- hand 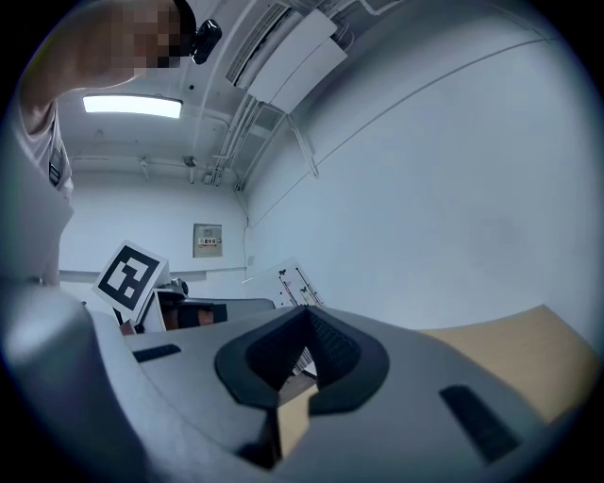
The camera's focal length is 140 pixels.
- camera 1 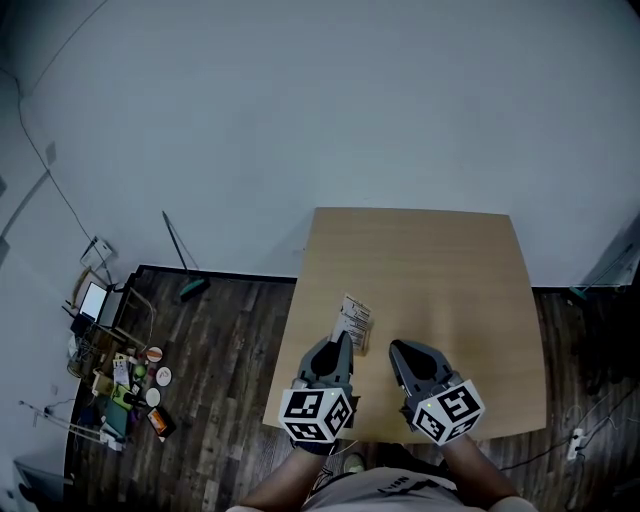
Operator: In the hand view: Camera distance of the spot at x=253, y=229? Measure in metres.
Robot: It's roughly 2.25 metres from the lens.
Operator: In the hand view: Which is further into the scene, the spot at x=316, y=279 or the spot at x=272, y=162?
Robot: The spot at x=272, y=162 is the farther one.
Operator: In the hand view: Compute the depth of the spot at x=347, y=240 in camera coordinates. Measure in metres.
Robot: I'd estimate 0.97 metres.
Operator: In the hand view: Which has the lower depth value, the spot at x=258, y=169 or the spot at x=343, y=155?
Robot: Going with the spot at x=343, y=155.
